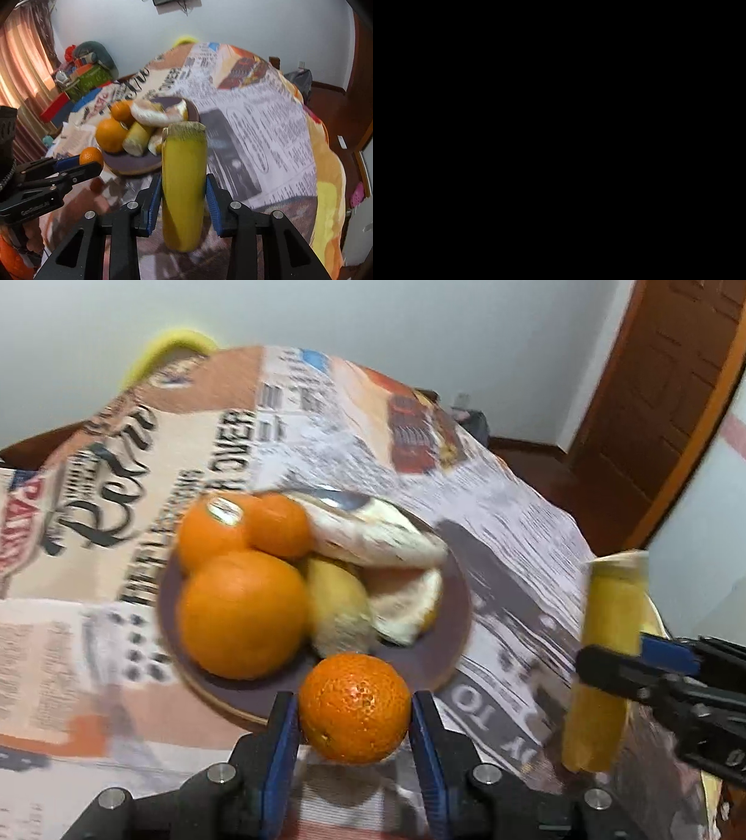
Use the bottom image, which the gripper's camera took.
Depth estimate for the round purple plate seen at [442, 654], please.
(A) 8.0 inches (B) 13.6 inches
(A) 8.0 inches
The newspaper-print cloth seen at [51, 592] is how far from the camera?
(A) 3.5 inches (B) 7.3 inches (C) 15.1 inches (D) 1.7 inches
(B) 7.3 inches
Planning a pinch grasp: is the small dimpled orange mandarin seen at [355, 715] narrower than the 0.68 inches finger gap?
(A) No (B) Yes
(A) No
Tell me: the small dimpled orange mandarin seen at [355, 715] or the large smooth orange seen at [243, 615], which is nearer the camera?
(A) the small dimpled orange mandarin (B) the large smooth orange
(A) the small dimpled orange mandarin
